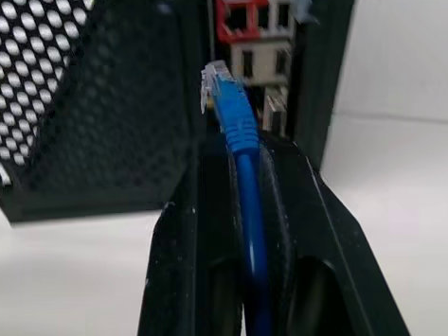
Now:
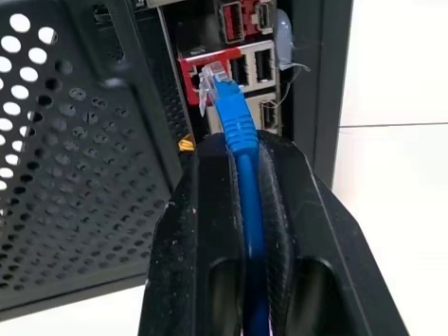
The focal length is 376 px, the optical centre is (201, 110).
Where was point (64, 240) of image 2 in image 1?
[92, 153]
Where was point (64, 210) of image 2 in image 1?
[98, 122]
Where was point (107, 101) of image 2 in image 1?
[154, 24]
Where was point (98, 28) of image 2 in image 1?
out of view
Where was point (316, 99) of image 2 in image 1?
[323, 54]
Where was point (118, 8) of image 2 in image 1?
out of view
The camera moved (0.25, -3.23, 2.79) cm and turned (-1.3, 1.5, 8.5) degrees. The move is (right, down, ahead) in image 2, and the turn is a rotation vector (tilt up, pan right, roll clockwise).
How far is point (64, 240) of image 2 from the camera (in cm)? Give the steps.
Same point in image 1: (92, 153)
Lens distortion: small
Without the rotation = (92, 153) rotated by (1.3, -1.5, -8.5) degrees = (89, 161)
Parallax in y = 161 - 240 = -79 px
Pixels from centre = 161 - 110 = 51 px
Depth = (focal length × move down - pixels from centre × move ahead) / parallax = (376 × (-3.23) - 51 × 2.79) / (-79) = (-1214.48 - 142.29) / (-79) = -1356.77 / (-79) = 17.2 cm
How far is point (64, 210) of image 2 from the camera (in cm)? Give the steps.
Same point in image 1: (98, 122)
Lens distortion: small
Without the rotation = (98, 122) rotated by (1.3, -1.5, -8.5) degrees = (90, 129)
Parallax in y = 129 - 210 = -81 px
Pixels from centre = 129 - 110 = 19 px
Depth = (focal length × move down - pixels from centre × move ahead) / parallax = (376 × (-3.23) - 19 × 2.79) / (-81) = (-1214.48 - 53.01) / (-81) = -1267.49 / (-81) = 15.6 cm
